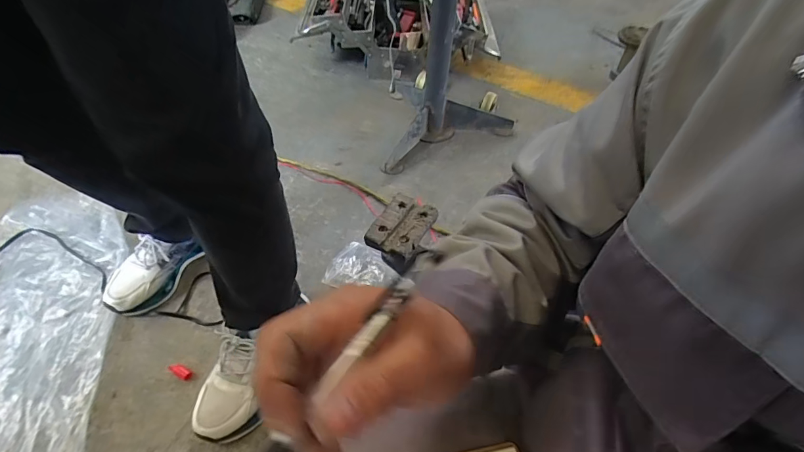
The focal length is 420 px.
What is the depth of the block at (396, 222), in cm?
72.9
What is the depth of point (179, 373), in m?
0.696
